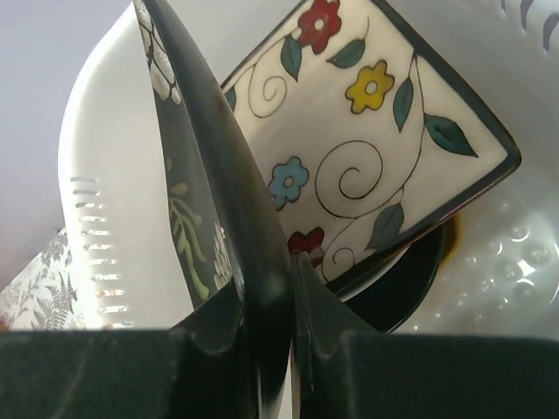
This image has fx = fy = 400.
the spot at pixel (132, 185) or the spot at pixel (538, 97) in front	The spot at pixel (538, 97).
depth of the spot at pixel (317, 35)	27.7 cm.
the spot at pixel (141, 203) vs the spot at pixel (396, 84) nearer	The spot at pixel (396, 84).
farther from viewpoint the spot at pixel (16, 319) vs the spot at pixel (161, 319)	The spot at pixel (16, 319).
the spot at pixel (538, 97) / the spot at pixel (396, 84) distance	8.8 cm.
